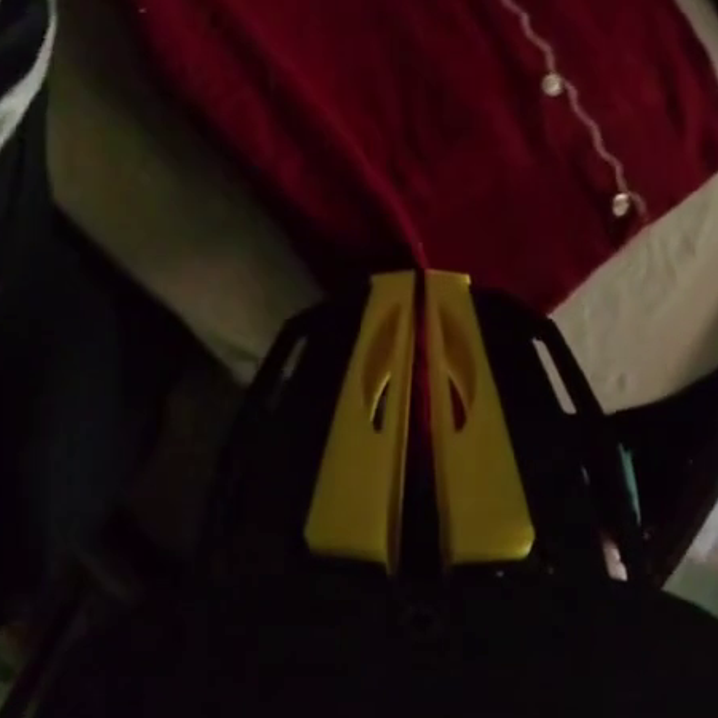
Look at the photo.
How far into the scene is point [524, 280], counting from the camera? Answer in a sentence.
The depth of point [524, 280] is 12.9 in.
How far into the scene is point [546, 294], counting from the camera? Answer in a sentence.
The depth of point [546, 294] is 13.1 in.
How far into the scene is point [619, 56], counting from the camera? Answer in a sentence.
The depth of point [619, 56] is 13.4 in.
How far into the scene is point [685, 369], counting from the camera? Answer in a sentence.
The depth of point [685, 369] is 14.9 in.
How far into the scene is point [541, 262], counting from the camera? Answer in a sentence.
The depth of point [541, 262] is 13.0 in.
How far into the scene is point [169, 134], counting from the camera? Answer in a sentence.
The depth of point [169, 134] is 11.1 in.
